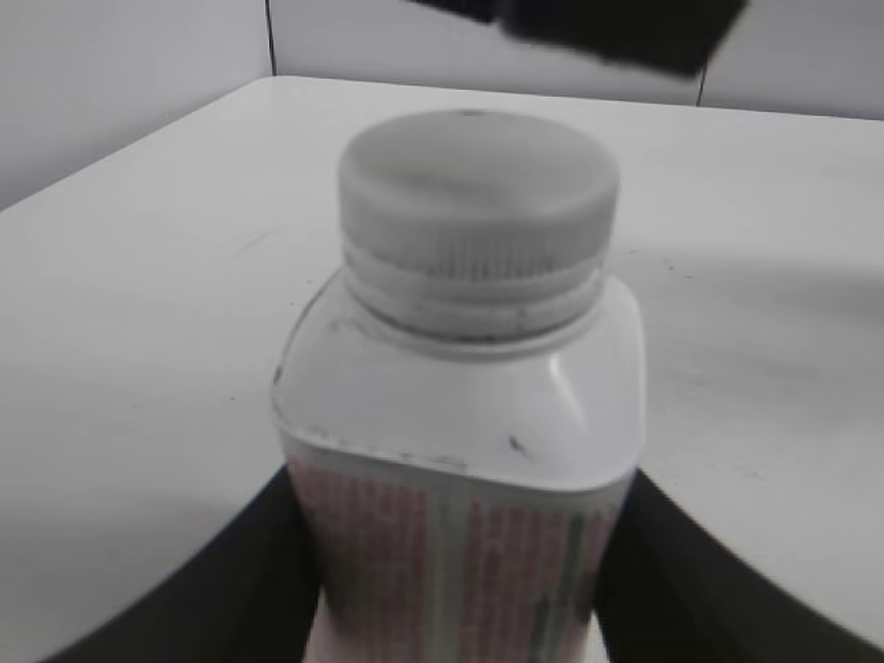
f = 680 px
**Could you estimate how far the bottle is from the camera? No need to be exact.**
93 mm

